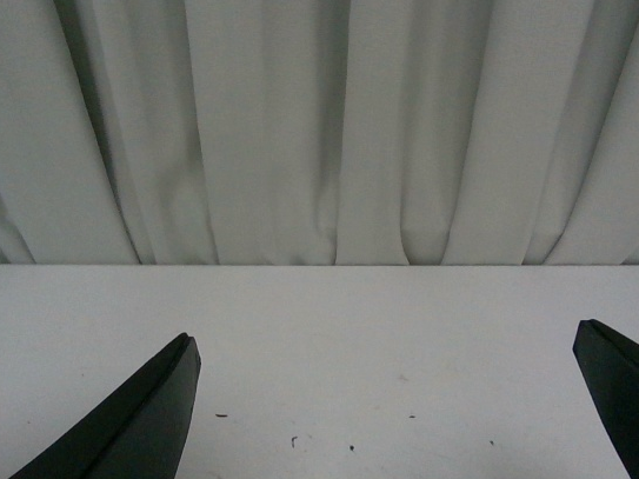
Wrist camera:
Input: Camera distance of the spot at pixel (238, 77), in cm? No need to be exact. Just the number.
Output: 43
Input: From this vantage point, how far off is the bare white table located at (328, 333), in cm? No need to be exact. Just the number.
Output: 48
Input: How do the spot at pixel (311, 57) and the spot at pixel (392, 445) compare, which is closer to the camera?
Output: spot at pixel (392, 445)
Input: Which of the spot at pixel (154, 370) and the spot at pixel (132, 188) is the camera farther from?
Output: spot at pixel (132, 188)
